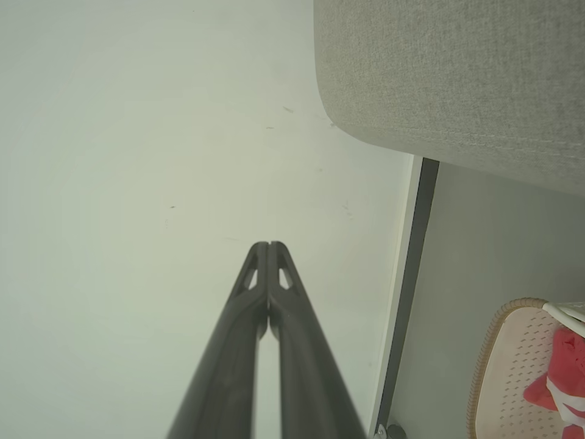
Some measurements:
distance from camera to the basket?
15.9 in
Distance between the surface at (x=354, y=15) and the surface at (x=45, y=128) please
21.7 in
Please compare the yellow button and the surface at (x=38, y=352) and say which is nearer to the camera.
I can't see the yellow button here.
